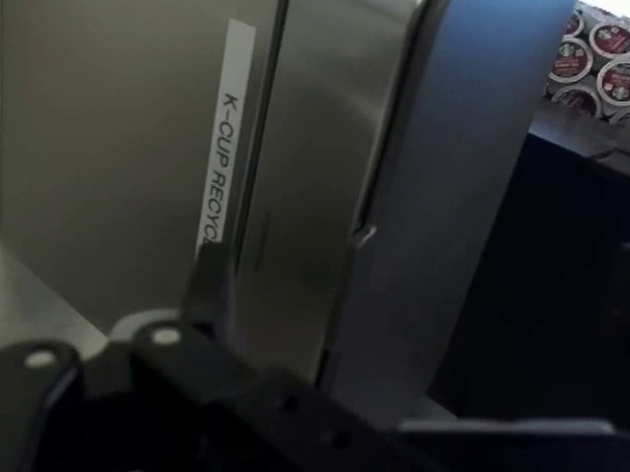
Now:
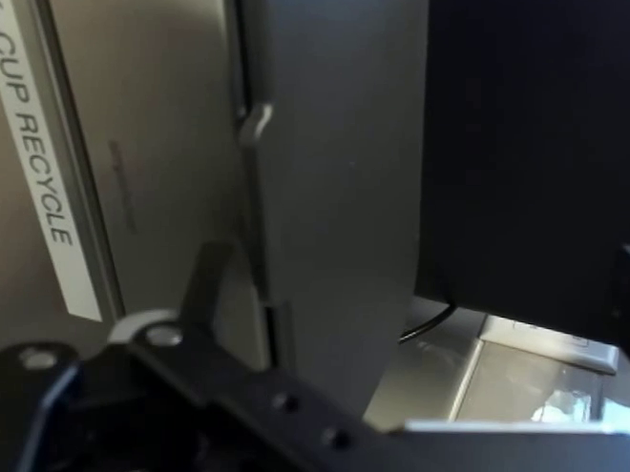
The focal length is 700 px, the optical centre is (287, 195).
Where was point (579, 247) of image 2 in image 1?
[588, 410]
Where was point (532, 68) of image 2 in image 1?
[593, 245]
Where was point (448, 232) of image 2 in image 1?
[479, 356]
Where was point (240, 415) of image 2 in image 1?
on the gripper
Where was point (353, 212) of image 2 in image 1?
[404, 309]
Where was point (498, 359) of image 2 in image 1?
out of view
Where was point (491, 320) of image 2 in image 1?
hidden
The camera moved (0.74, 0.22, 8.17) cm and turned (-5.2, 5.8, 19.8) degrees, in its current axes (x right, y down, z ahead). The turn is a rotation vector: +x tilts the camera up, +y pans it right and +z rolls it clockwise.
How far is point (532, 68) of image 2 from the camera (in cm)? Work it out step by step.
Match in image 1: (593, 245)
Lens distortion: small
Corrected for the turn = (593, 245) rotated by (5.2, -5.8, -19.8) degrees = (502, 91)
Shift in x = 502 − 532 = -30 px
Pixels from centre = 502 − 287 = 215 px
Depth = (focal length × move right − pixels from centre × move ahead) / shift = (700 × 0.74 − 215 × 8.17) / (-30) = (518 − 1756.55) / (-30) = -1238.55 / (-30) = 41.3 cm
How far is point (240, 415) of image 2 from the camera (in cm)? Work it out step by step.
Match in image 1: it moves with the camera, so can't triangulate
Estimated depth ≈ 8.9 cm
